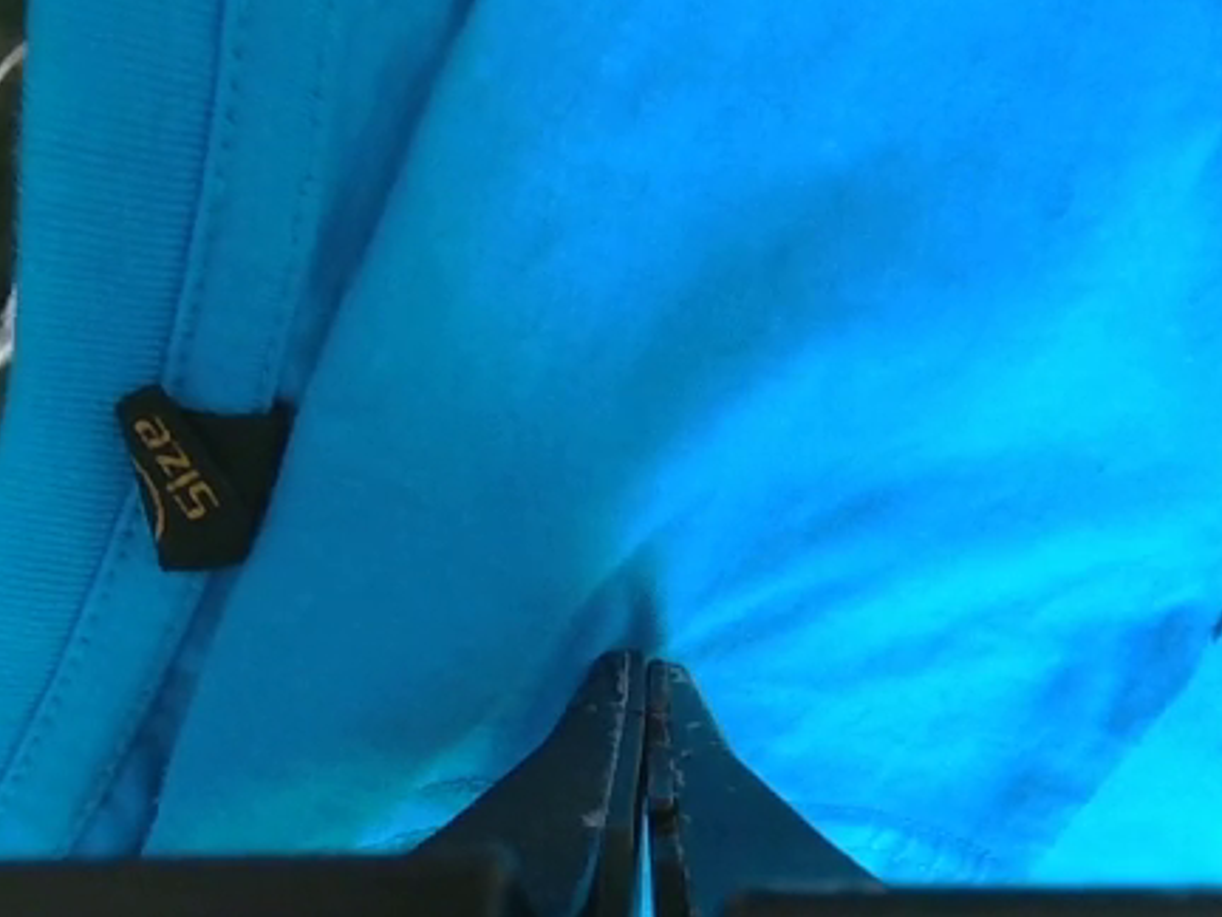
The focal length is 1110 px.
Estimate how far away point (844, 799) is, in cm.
17.9
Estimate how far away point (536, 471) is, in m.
0.12
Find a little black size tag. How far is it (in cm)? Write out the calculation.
Pixel: (205, 476)
Opposite edges: (181, 569), (204, 413)
Span in the image = √((204 − 181)² + (569 − 413)²) = 158 px
True span ≈ 1.6 cm
Depth = focal length × true span / span in the image = 1110 × 1.6 / 158 = 11.2 cm
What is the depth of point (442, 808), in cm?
13.7
